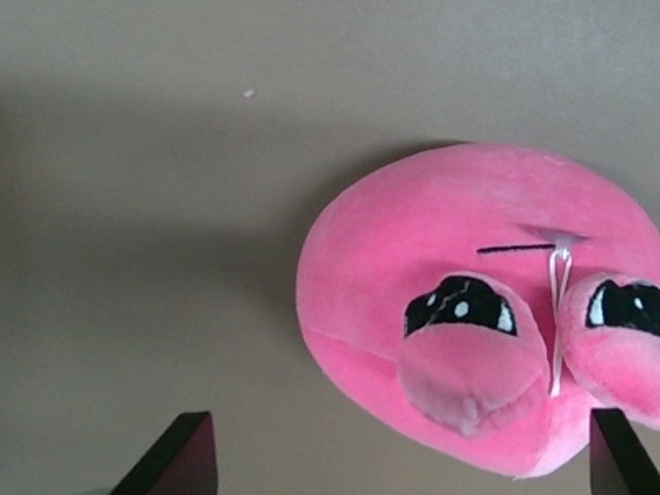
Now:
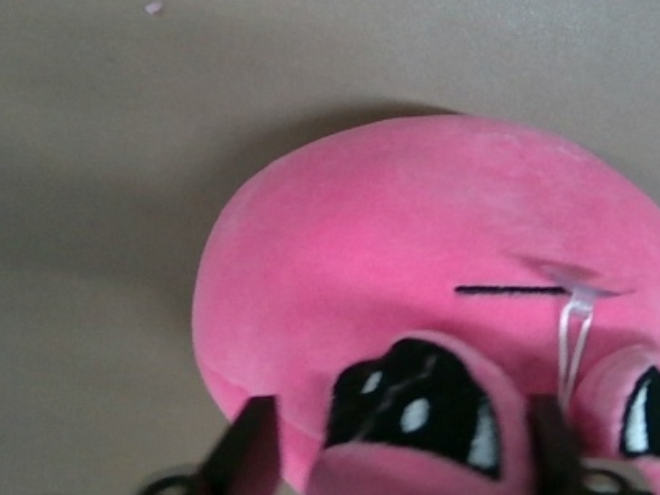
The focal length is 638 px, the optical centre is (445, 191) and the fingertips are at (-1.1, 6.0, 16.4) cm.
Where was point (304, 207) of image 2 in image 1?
[370, 213]
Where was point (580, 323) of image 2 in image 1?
[564, 264]
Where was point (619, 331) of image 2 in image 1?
[592, 268]
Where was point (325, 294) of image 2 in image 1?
[391, 264]
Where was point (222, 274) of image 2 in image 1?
[317, 266]
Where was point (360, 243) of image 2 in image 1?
[411, 229]
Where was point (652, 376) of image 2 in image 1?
[608, 284]
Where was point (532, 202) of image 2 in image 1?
[527, 193]
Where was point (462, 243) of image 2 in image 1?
[479, 221]
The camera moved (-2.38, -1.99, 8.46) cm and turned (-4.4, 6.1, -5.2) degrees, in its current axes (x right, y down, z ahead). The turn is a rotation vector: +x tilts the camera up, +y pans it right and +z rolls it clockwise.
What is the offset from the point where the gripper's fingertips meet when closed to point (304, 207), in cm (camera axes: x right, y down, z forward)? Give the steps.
In image 1: (370, 213)
Lens distortion: small
With the camera's turn undone = (370, 213) rotated by (4.4, -6.1, 5.2) degrees = (300, 154)
Shift in y = 154 - 207 = -53 px
Pixels from centre = 154 - 191 = -37 px
Depth = (focal length × move down - pixels from centre × move ahead) / shift = (638 × (-1.99) - (-37) × 8.46) / (-53) = (-1269.62 - (-313.02)) / (-53) = -956.6 / (-53) = 18.0 cm
Right of the camera = (x - centre x) × depth / focal length = (304 - 445) × 18.0 / 638 = -4.0 cm
Down from the camera = (y - centre y) × depth / focal length = (207 - 191) × 18.0 / 638 = 0.5 cm
From the fingertips = (right, down, depth) - fingertips = (-4.0, 0.5, 18.0) - (-1.1, 6.0, 16.4) = (-2.9, -5.5, 1.6) cm
Is that point where the fingertips would close? no
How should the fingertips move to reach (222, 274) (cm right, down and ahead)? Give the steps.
In image 1: (317, 266)
Lens distortion: small
With the camera's turn undone = (317, 266) rotated by (4.4, -6.1, 5.2) degrees = (241, 203)
Shift in y = 203 - 274 = -71 px
Pixels from centre = 203 - 191 = 12 px
Depth = (focal length × move down - pixels from centre × move ahead) / shift = (638 × (-1.99) - 12 × 8.46) / (-71) = (-1269.62 - 101.52) / (-71) = -1371.14 / (-71) = 19.3 cm
Right of the camera = (x - centre x) × depth / focal length = (222 - 445) × 19.3 / 638 = -6.7 cm
Down from the camera = (y - centre y) × depth / focal length = (274 - 191) × 19.3 / 638 = 2.5 cm
From the fingertips = (right, down, depth) - fingertips = (-6.7, 2.5, 19.3) - (-1.1, 6.0, 16.4) = (-5.6, -3.5, 2.9) cm
Is that point where the fingertips would close? no
